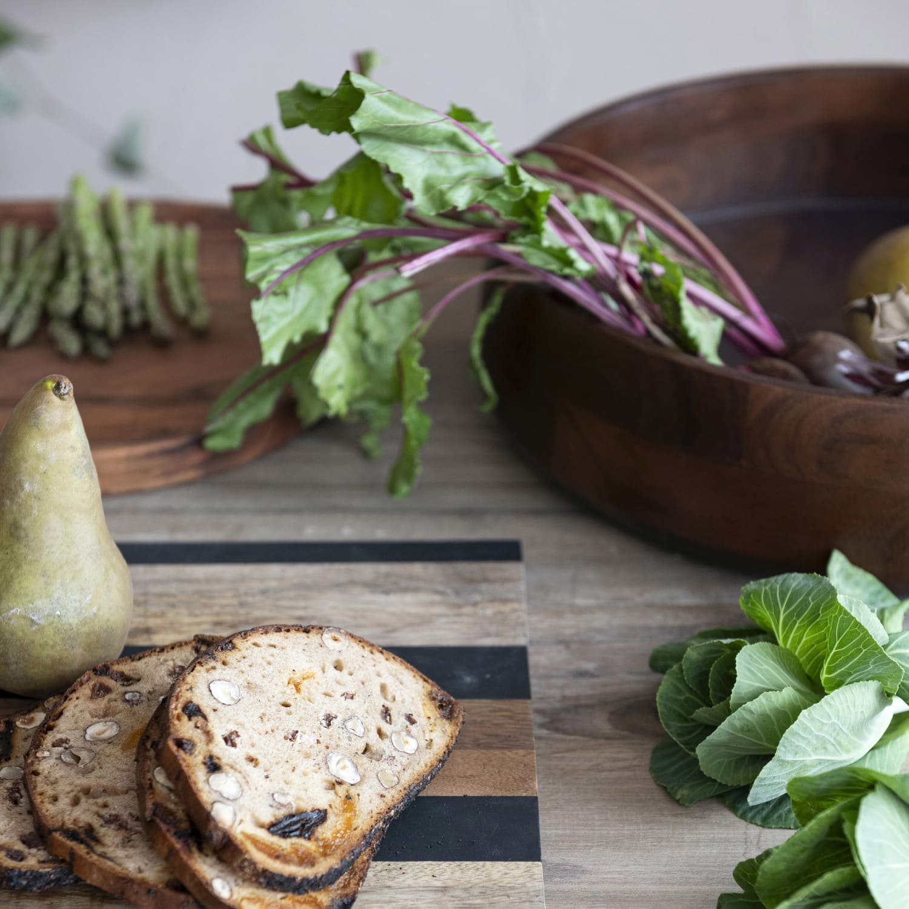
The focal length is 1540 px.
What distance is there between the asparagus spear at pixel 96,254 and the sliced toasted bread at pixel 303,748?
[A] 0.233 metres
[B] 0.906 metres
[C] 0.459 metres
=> [C]
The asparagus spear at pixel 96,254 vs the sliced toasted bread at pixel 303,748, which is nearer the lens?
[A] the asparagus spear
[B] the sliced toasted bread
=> [B]
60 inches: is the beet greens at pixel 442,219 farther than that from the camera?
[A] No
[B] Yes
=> [A]
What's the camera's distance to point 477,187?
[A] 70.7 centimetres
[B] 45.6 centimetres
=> [A]
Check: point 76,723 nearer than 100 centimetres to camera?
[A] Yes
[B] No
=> [A]
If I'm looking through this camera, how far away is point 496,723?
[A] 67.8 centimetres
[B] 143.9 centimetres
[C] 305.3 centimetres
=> [A]
